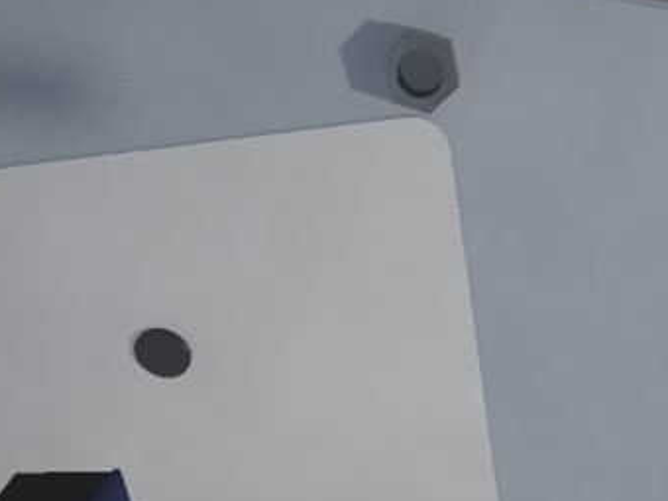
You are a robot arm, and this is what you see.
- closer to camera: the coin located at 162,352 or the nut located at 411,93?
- The nut
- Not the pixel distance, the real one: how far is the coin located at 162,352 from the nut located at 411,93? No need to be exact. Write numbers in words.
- One hundred twenty-seven millimetres
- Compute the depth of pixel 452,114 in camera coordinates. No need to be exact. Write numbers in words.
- Two hundred sixteen millimetres
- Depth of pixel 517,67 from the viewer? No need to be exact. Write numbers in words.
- Two hundred seven millimetres
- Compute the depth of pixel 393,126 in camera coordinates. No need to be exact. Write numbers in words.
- Two hundred twenty millimetres
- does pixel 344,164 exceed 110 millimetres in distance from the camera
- Yes
